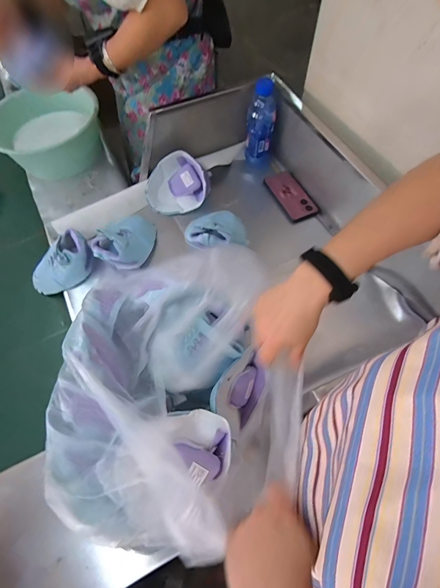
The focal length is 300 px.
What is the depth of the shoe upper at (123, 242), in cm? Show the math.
Edges: (89, 242), (156, 242)
True size ≈ 15.9 cm
Size in the image = 156 - 89 = 67 px
Distance = focal length × true size / size in the image = 300 × 15.9 / 67 = 71.2 cm
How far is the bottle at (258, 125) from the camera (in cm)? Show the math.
Edges: (264, 76), (258, 162)
True size ≈ 21.9 cm
Size in the image = √((264 - 258)² + (162 - 76)²) = 86 px
Distance = focal length × true size / size in the image = 300 × 21.9 / 86 = 76.4 cm
